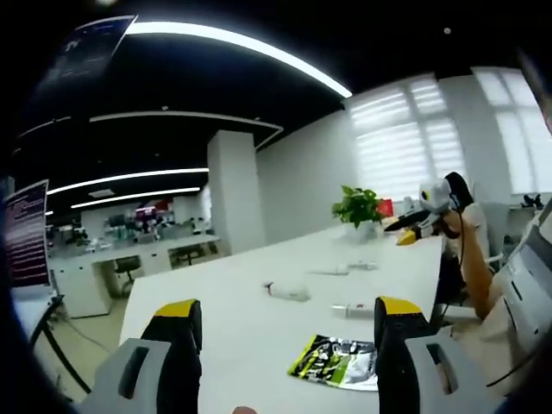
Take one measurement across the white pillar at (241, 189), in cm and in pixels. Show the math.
Real size ≈ 81.0 cm
Endpoints: (211, 193), (258, 188)
Size in the image = √((258 − 211)² + (193 − 188)²) = 47 px
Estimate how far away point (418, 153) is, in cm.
179.8
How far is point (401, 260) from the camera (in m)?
0.638
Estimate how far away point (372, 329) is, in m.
0.299
